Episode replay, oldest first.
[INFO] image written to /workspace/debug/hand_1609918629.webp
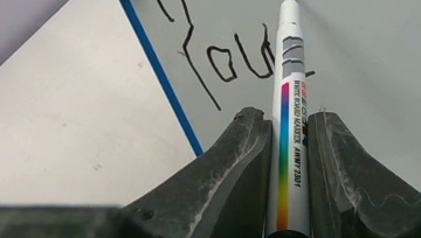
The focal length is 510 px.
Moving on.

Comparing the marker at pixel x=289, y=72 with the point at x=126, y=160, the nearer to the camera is the marker at pixel x=289, y=72.
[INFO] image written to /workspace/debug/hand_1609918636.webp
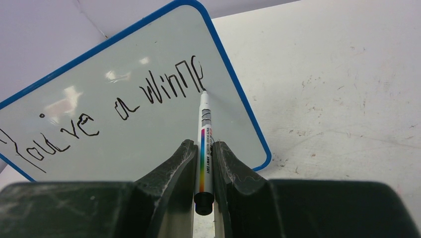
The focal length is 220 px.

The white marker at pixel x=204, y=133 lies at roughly 15.2 centimetres from the camera.
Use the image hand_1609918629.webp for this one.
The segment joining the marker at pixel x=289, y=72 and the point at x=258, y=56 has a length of 8.6 centimetres.
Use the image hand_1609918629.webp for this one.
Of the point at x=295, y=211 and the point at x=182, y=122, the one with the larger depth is the point at x=182, y=122.
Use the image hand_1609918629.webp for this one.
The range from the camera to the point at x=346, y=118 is 24.6 centimetres.
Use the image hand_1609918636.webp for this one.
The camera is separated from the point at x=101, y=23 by 81.7 centimetres.
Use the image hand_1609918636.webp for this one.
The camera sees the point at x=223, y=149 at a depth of 11.8 centimetres.
